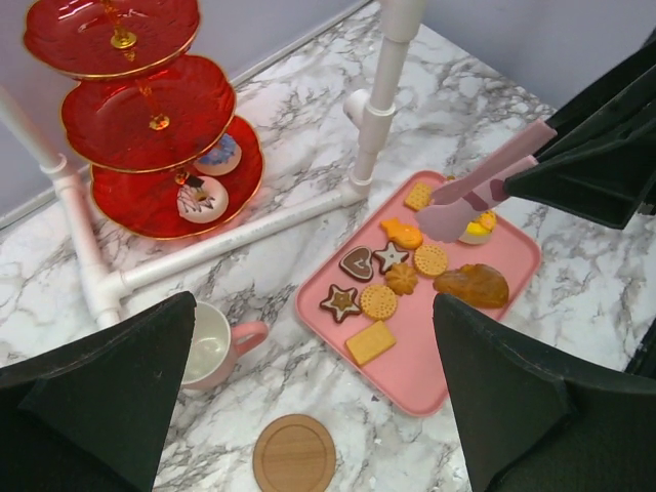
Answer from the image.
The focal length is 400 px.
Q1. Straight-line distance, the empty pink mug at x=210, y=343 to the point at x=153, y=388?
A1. Approximately 0.383 m.

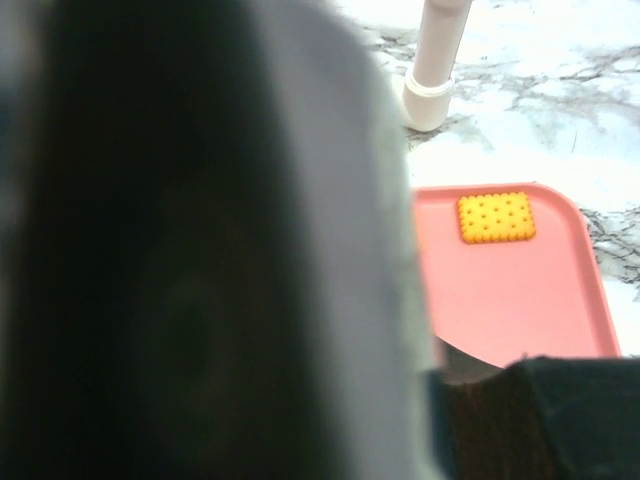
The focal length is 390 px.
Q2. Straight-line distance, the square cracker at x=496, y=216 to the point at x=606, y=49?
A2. Approximately 0.188 m.

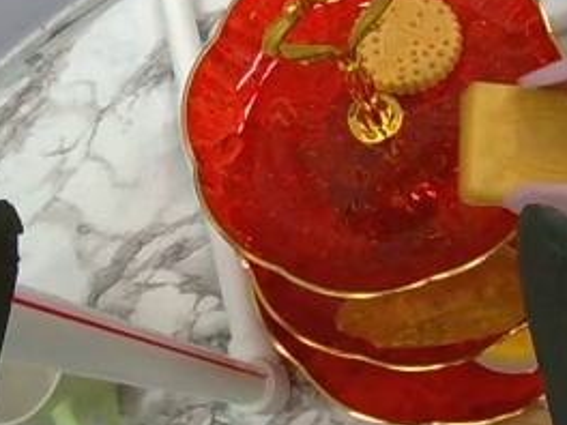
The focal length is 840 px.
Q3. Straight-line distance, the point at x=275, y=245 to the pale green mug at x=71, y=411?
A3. Approximately 0.233 m.

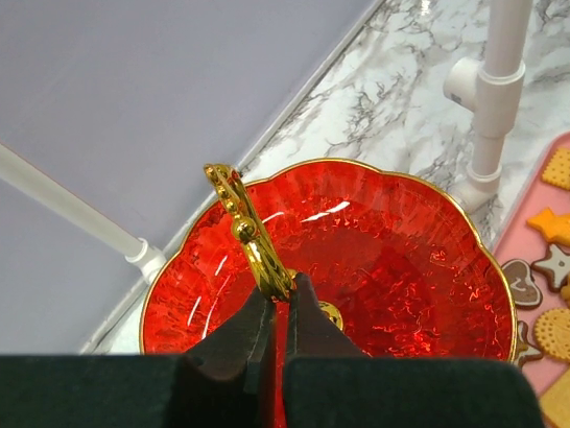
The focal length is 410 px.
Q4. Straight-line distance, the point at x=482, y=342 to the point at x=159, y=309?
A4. Approximately 0.143 m.

